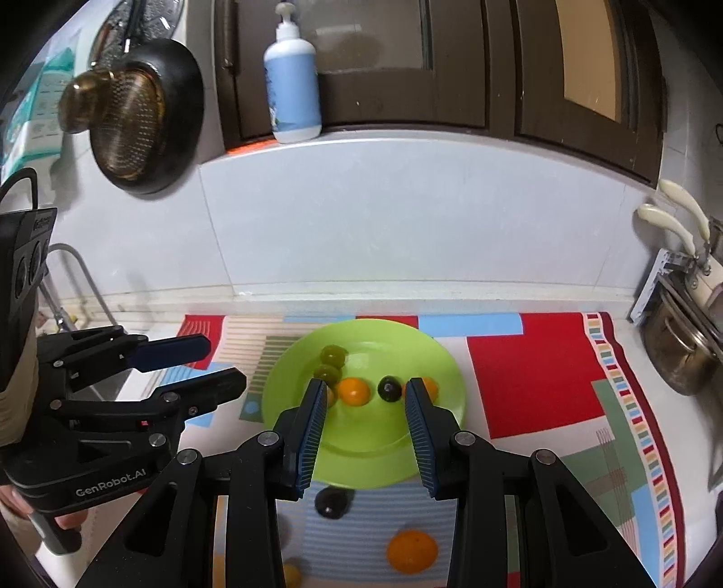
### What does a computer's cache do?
It keeps frequently used data close at hand so it can be accessed faster.

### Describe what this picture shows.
A kitchen counter with a patchwork-patterned cloth holds a green plate of small round fruits, with black grippers in the foreground, a pan hanging on the left and a pump bottle under dark cabinets.

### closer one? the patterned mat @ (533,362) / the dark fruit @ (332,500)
Looks like the dark fruit.

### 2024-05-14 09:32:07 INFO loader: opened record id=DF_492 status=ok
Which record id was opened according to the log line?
DF_492

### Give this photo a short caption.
Robot grippers at a kitchen counter

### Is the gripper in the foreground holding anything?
It doesn't appear to be.

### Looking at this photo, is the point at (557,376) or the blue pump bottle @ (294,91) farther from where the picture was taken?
The point at (557,376) is deeper.

